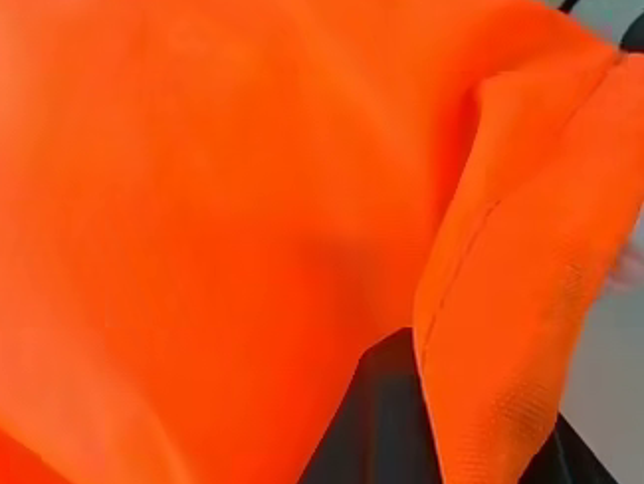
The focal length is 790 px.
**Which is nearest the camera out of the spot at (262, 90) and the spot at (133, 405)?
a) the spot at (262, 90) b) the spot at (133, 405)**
b

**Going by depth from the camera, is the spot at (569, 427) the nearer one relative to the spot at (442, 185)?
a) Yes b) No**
a

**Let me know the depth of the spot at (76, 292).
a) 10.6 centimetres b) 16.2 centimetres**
a

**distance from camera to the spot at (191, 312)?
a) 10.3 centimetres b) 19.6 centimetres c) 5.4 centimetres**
a

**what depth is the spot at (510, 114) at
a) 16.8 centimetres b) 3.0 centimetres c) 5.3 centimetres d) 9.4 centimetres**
d

